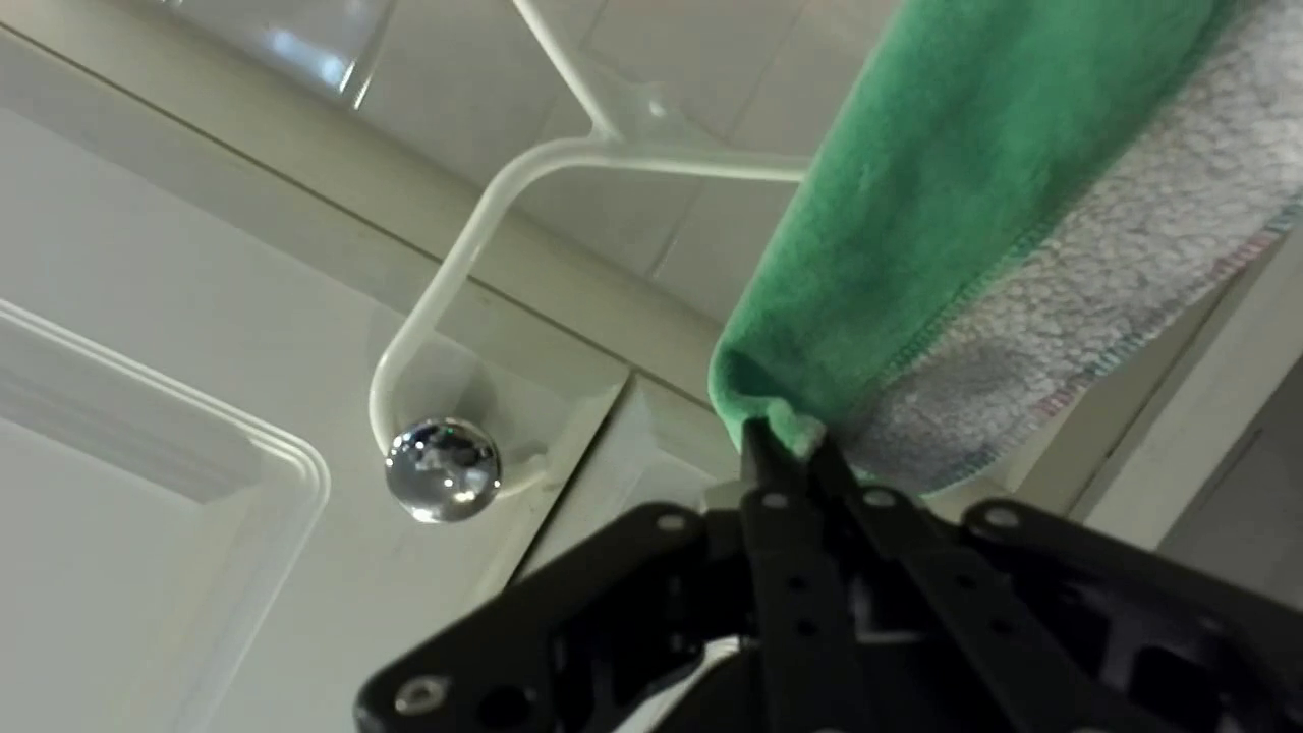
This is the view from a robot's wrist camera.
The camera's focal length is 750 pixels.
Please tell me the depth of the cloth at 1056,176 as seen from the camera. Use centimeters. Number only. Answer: 13.6
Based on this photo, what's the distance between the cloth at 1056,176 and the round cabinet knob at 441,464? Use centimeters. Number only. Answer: 16.5
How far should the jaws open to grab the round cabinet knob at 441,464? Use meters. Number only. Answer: 0.031
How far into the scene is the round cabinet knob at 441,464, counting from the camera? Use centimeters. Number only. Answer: 21.0
